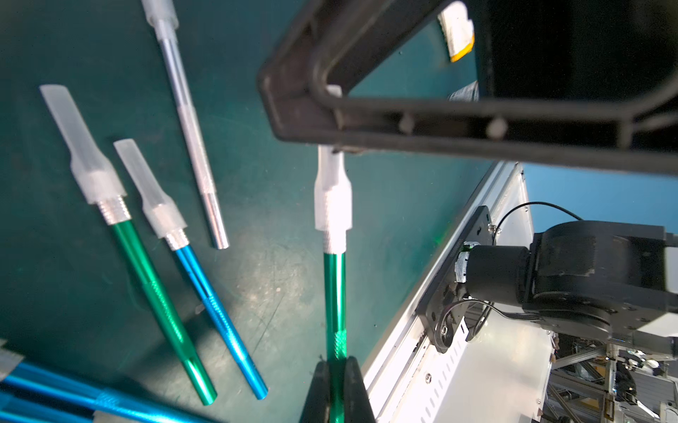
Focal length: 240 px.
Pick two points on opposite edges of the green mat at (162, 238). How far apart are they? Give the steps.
True size ≈ 15.0 cm
Edge pixels: (162, 62), (162, 400)
Apparent size = 400 - 62 = 338 px
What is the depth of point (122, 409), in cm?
10.0
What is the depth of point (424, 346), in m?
0.249
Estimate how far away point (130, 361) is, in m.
0.105
